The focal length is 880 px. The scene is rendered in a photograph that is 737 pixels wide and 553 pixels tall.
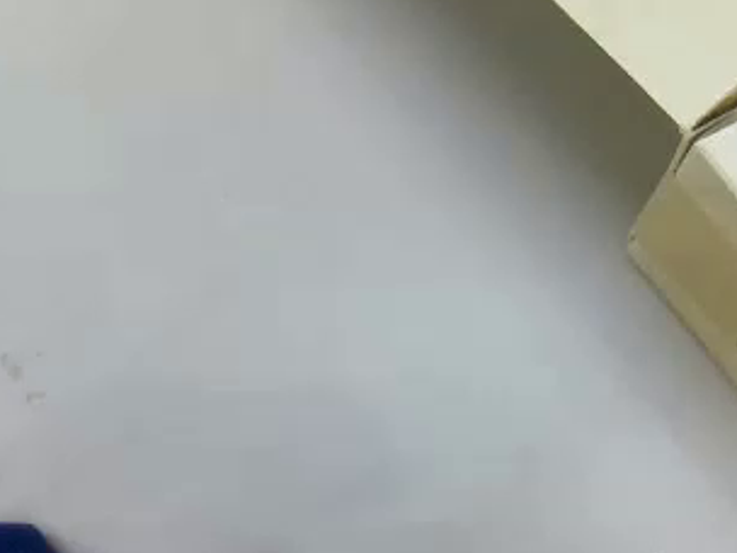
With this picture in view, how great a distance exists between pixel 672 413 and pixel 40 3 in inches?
9.81

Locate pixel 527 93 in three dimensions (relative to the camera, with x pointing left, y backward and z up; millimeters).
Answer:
(-48, -261, 56)

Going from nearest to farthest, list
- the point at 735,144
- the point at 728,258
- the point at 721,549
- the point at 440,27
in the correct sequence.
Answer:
the point at 735,144 < the point at 728,258 < the point at 721,549 < the point at 440,27

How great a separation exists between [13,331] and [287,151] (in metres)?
0.10

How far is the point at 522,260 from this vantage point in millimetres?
251

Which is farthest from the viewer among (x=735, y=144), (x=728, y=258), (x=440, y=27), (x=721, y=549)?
(x=440, y=27)

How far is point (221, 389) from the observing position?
25.2cm

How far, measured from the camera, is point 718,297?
0.20 meters

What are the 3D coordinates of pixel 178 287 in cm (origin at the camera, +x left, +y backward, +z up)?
(5.7, -26.0, -0.3)

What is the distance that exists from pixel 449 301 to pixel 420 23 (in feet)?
0.29

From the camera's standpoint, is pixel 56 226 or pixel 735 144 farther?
pixel 56 226

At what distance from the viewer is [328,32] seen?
272 mm

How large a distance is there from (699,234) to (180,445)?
0.15 m

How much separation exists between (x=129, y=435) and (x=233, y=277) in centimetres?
5.7

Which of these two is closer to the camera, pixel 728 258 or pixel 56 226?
pixel 728 258

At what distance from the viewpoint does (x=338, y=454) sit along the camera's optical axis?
0.24m

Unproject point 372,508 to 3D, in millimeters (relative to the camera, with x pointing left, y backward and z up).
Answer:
(-1, -240, -65)

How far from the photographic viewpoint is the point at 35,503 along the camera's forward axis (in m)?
0.25

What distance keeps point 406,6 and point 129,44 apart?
92mm

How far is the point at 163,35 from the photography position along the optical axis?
279mm

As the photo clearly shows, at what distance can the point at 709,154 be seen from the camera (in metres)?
0.16

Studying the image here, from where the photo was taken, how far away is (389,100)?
265mm

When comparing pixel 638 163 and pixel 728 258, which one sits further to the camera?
pixel 638 163
